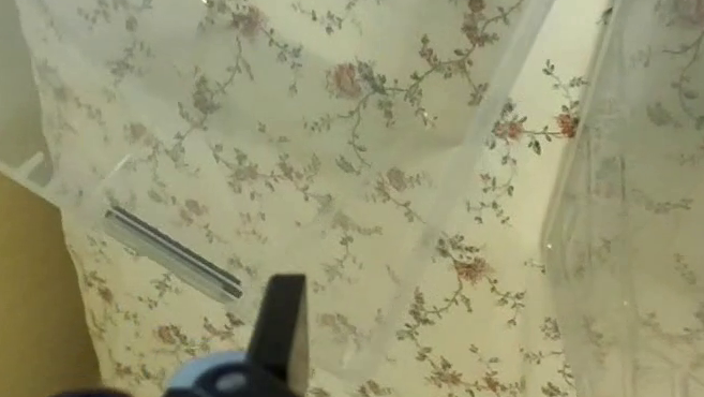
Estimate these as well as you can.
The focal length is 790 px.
**Question:** how far away is the spot at pixel [477, 45] from the spot at pixel [212, 84]
1) 31.9 cm 2) 70.2 cm 3) 14.5 cm 4) 6.6 cm
**Answer:** 1)

**Question:** Relative to the camera, is the spot at pixel [464, 143] farther off than the spot at pixel [88, 357]?
1) No 2) Yes
**Answer:** 1)

**Question:** Camera distance of the spot at pixel [348, 59]?
1) 116.6 cm 2) 76.2 cm
**Answer:** 2)

**Question:** Range to the spot at pixel [272, 177]?
1) 56.1 cm 2) 34.9 cm 3) 90.0 cm
**Answer:** 3)

**Question:** closer one? the spot at pixel [477, 45] / the spot at pixel [212, 84]
1) the spot at pixel [477, 45] 2) the spot at pixel [212, 84]
**Answer:** 1)

**Question:** quick q: the spot at pixel [497, 206] under 32 cm from the cam?
1) Yes 2) No
**Answer:** 2)

**Question:** Now find how far the spot at pixel [272, 177] is from the spot at pixel [464, 143].
1) 13.8 cm 2) 25.7 cm
**Answer:** 2)

